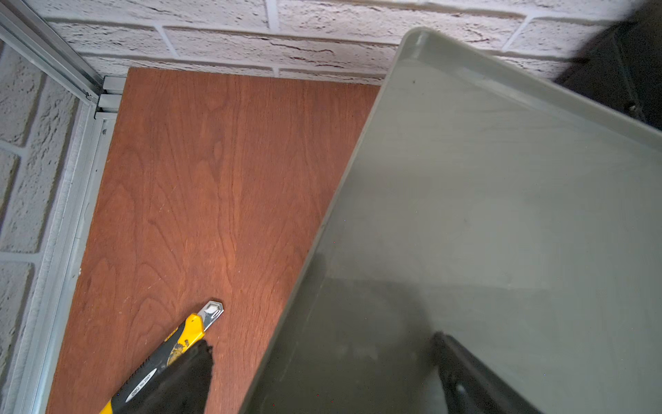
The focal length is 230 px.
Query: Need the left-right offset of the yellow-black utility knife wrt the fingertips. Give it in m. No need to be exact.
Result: Left: 0.16 meters.
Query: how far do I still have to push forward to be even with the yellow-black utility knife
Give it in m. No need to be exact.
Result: 0.12 meters.
